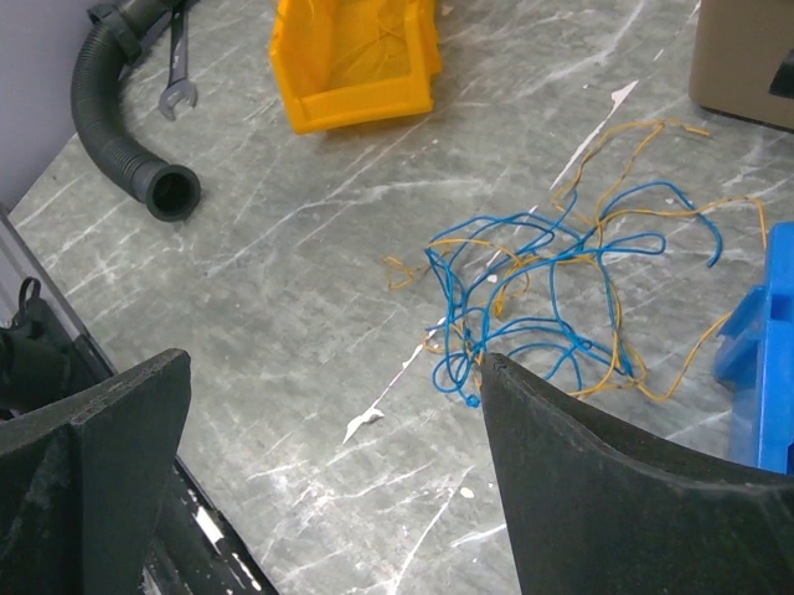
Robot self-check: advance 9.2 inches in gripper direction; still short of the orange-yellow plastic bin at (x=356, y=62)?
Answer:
yes
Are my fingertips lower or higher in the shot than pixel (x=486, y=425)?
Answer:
The fingertips are higher in the shot.
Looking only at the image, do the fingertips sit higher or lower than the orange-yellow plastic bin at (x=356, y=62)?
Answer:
In the image, the fingertips appear lower than the orange-yellow plastic bin at (x=356, y=62).
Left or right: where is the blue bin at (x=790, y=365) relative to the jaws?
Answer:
For the blue bin at (x=790, y=365), it's right.
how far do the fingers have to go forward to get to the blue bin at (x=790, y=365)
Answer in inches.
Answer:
1.1 inches forward.
